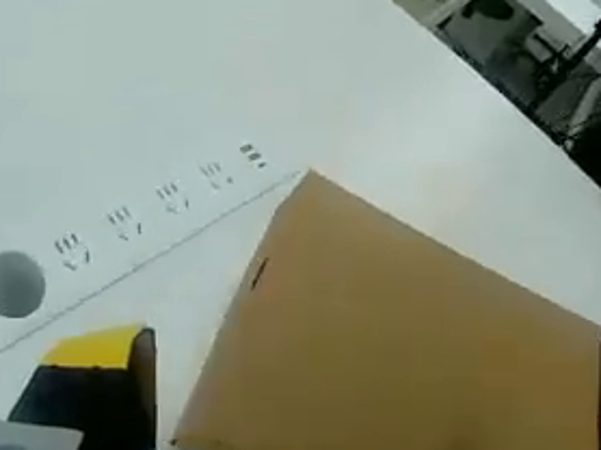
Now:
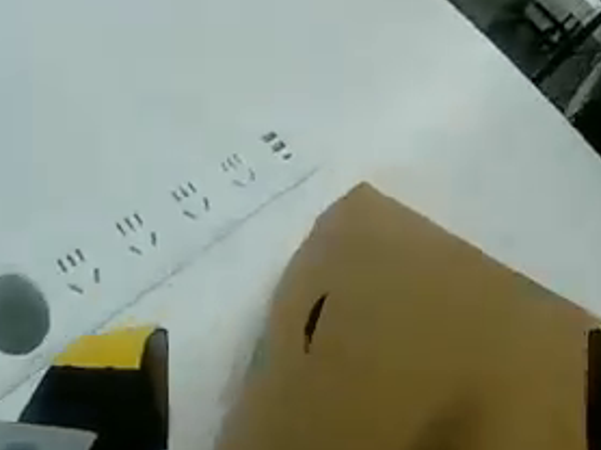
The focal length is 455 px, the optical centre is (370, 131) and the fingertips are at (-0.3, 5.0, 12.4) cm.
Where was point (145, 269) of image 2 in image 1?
[132, 253]
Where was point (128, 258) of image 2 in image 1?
[117, 243]
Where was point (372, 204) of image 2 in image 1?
[320, 190]
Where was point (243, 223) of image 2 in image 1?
[220, 220]
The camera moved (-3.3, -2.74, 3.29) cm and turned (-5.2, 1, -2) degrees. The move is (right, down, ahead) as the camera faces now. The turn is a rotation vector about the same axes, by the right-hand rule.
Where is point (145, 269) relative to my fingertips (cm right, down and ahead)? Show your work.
Same point in image 1: (132, 253)
Lens distortion: large, but it mostly cancels out here
Without the rotation = (132, 253) rotated by (5.2, -1, 2) degrees = (123, 202)
Disparity in y = 202 − 269 = -67 px
Pixels from centre = 202 − 131 = 71 px
Depth = (focal length × move down − pixels from centre × move ahead) / disparity = (455 × (-2.74) − 71 × 3.29) / (-67) = (-1246.7 − 233.59) / (-67) = -1480.29 / (-67) = 22.1 cm
Right of the camera ≈ -12.4 cm
Down from the camera ≈ 7.6 cm
Offset = (right, down, depth) − fingertips = (-12.4, 7.6, 22.1) − (-0.3, 5.0, 12.4) = (-12.1, 2.6, 9.7) cm
If I closed now, would that point be between the fingertips? no
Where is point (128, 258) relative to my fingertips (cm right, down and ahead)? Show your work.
Same point in image 1: (117, 243)
Lens distortion: large, but it mostly cancels out here
Without the rotation = (117, 243) rotated by (5.2, -1, 2) degrees = (108, 192)
Disparity in y = 192 − 258 = -66 px
Pixels from centre = 192 − 131 = 61 px
Depth = (focal length × move down − pixels from centre × move ahead) / disparity = (455 × (-2.74) − 61 × 3.29) / (-66) = (-1246.7 − 200.69) / (-66) = -1447.39 / (-66) = 21.9 cm
Right of the camera ≈ -13.4 cm
Down from the camera ≈ 7.0 cm
Offset = (right, down, depth) − fingertips = (-13.4, 7.0, 21.9) − (-0.3, 5.0, 12.4) = (-13.1, 2.0, 9.5) cm
If I closed now, would that point be between the fingertips? no
